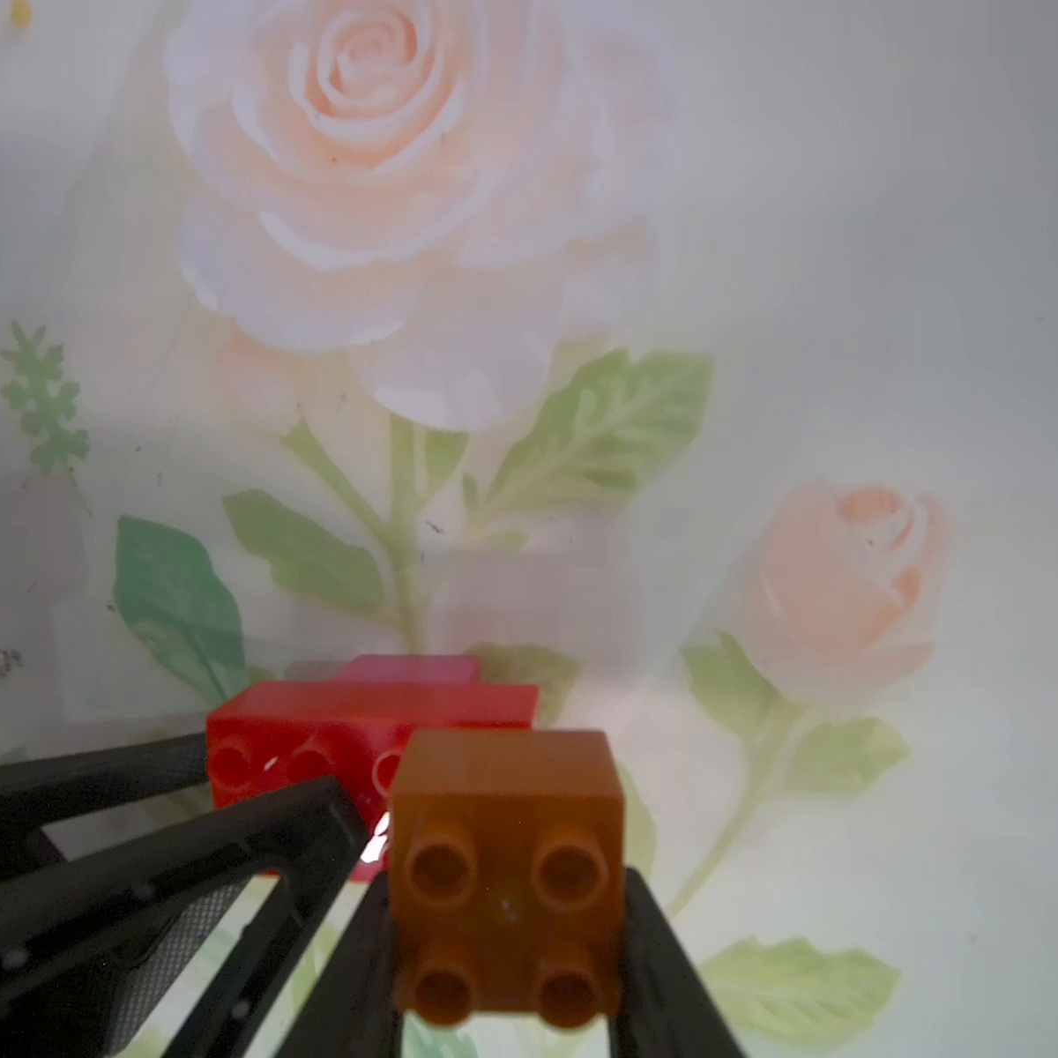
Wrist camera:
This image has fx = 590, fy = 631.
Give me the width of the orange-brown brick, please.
3.1 cm

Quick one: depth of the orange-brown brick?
7.9 cm

